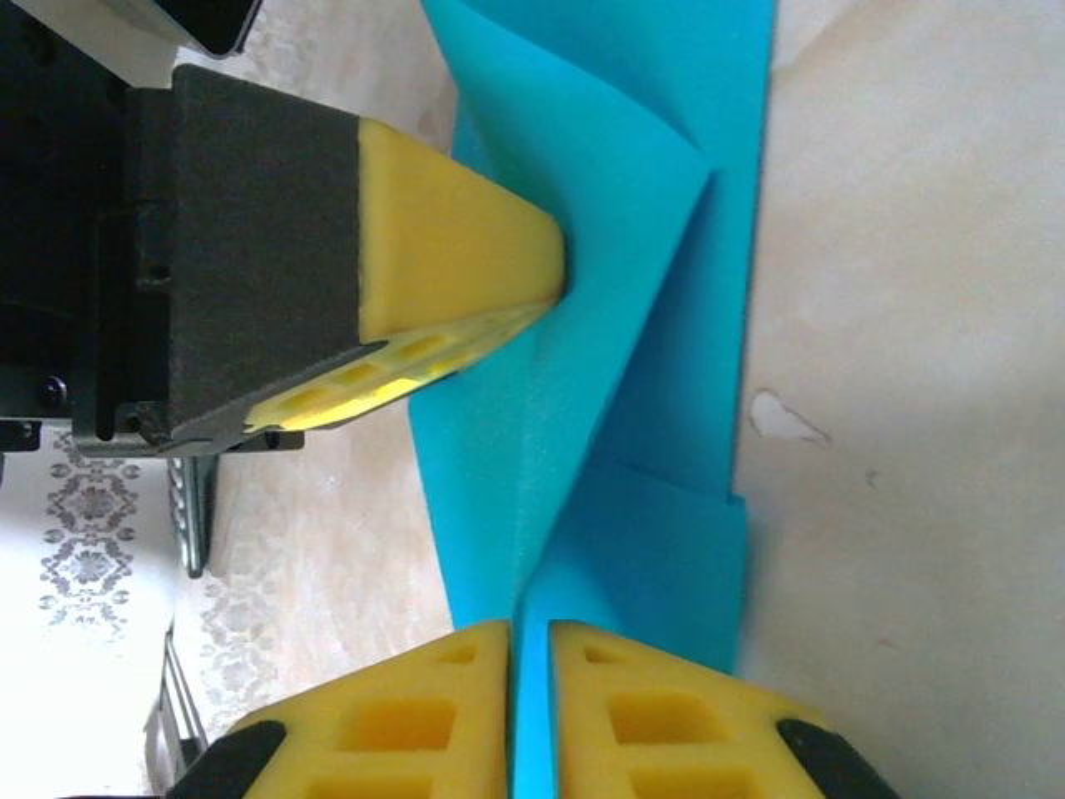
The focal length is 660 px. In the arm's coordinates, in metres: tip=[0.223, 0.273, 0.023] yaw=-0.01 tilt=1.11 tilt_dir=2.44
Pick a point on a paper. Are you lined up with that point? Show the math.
Paper: pixel (649, 335)
Where the gripper would land, going straight down: (624, 641)
Offset right in the picture ≈ 0.011 m
Offset up in the picture ≈ 0.046 m
Picture right, in the arm's axes = (cos(yaw), sin(yaw)) = (cos(-0.01), sin(-0.01)) = (1.000, -0.010)
Picture up, in the arm's axes = (-sin(yaw), cos(yaw)) = (0.010, 1.000)
Move = offset right × picture right + offset up × picture up = 0.011 × (1.000, -0.010) + 0.046 × (0.010, 1.000) = (0.011, 0.046) m
Goal = tip + move = (0.223, 0.273) + (0.011, 0.046) = (0.234, 0.319) m
Distance to move = √(0.011² + 0.046²) = 0.047 m
Lined up (within 0.02 m)? 0.047 ≥ 0.02, so no
